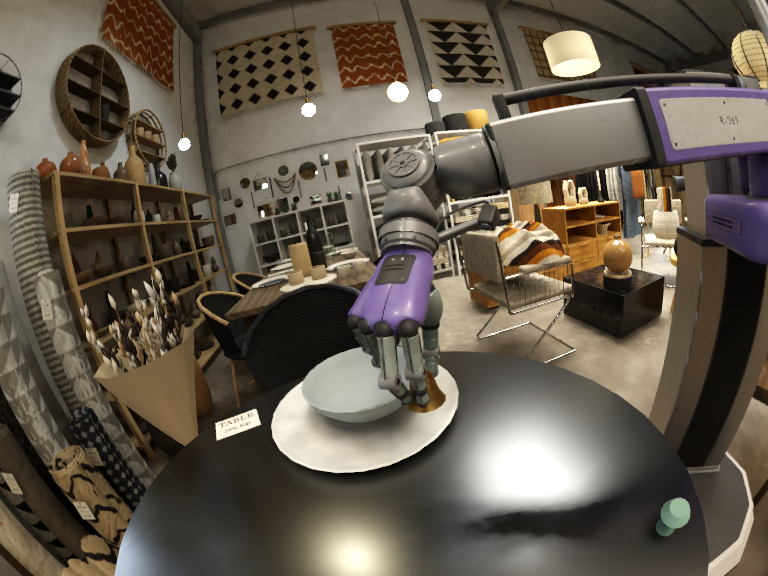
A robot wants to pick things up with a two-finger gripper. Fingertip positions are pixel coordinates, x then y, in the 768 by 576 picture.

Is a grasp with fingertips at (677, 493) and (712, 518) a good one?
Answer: No

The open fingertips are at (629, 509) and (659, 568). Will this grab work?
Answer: No

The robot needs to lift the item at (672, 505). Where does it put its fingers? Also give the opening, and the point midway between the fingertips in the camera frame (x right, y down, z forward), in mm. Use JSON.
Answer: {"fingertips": [[649, 510], [685, 537]], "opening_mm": 57, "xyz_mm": [272, 226, 131]}

